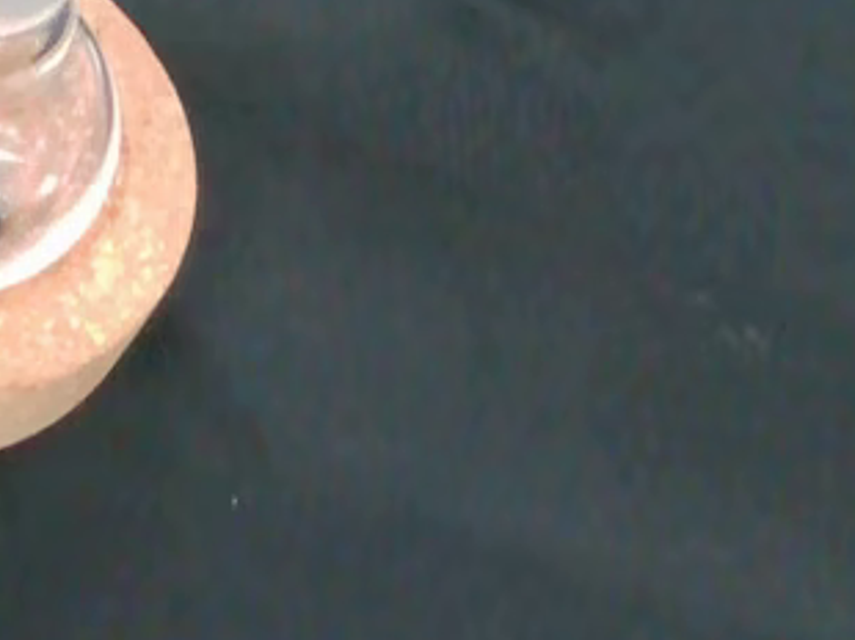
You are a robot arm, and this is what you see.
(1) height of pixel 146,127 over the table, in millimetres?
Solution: It's 31 mm up.
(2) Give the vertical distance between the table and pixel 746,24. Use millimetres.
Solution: Its height is 0 mm.
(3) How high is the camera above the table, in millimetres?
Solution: It's 242 mm up.
